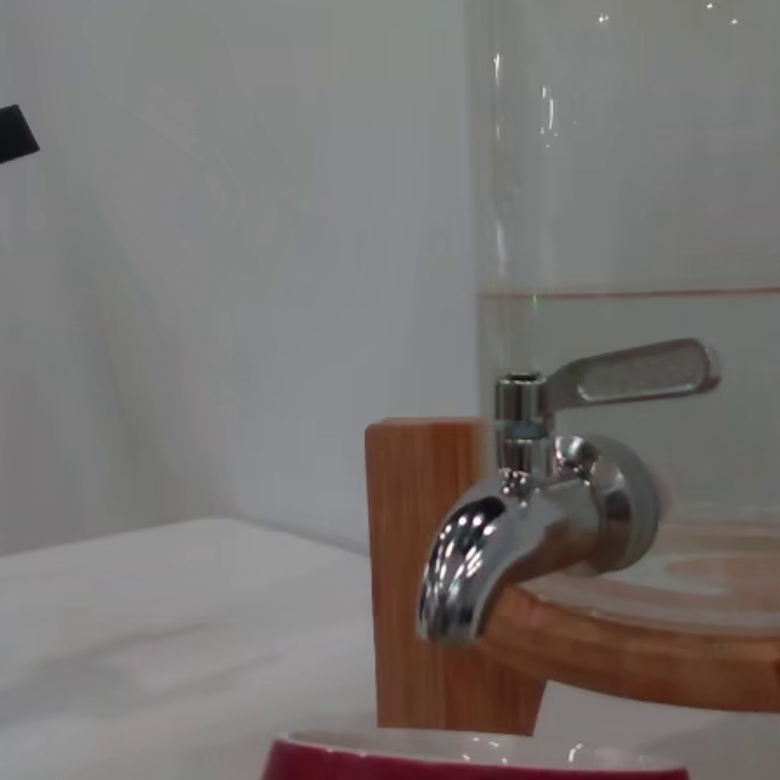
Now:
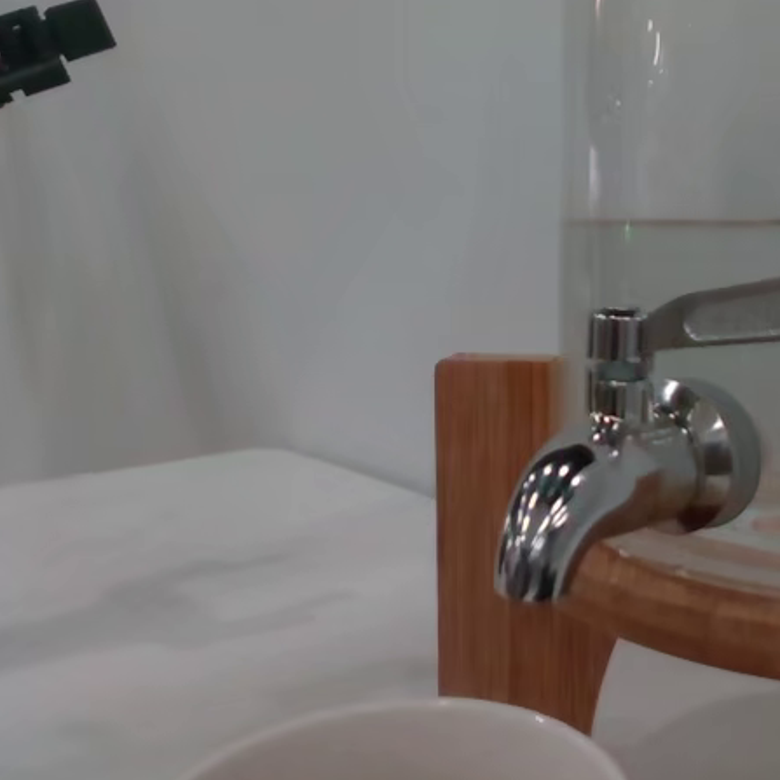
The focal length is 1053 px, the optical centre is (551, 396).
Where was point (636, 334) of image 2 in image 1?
[537, 396]
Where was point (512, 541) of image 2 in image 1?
[430, 589]
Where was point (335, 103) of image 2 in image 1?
[270, 180]
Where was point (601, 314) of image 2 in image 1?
[505, 380]
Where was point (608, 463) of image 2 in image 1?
[517, 513]
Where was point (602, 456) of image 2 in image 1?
[512, 507]
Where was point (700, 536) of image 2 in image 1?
[610, 579]
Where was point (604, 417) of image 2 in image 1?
[512, 472]
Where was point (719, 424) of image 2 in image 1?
[619, 475]
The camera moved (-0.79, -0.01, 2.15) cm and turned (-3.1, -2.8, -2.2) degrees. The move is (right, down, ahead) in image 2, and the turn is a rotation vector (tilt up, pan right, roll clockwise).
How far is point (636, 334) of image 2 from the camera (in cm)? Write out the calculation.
In image 1: (537, 396)
Lens distortion: small
Without the rotation = (537, 396) rotated by (3.1, 2.8, 2.2) degrees = (590, 339)
Shift in x = 590 − 636 = -46 px
Pixels from centre = 590 − 551 = 39 px
Depth = (focal length × move right − pixels from centre × move ahead) ÷ shift = (1053 × (-0.79) − 39 × 2.15) ÷ (-46) = (-831.87 − 83.85) ÷ (-46) = -915.72 ÷ (-46) = 19.9 cm
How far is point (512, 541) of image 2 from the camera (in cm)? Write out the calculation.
In image 1: (430, 589)
Lens distortion: small
Without the rotation = (430, 589) rotated by (3.1, 2.8, 2.2) degrees = (477, 526)
Shift in x = 477 − 512 = -35 px
Pixels from centre = 477 − 551 = -74 px
Depth = (focal length × move right − pixels from centre × move ahead) ÷ shift = (1053 × (-0.79) − (-74) × 2.15) ÷ (-35) = (-831.87 − (-159.1)) ÷ (-35) = -672.77 ÷ (-35) = 19.2 cm
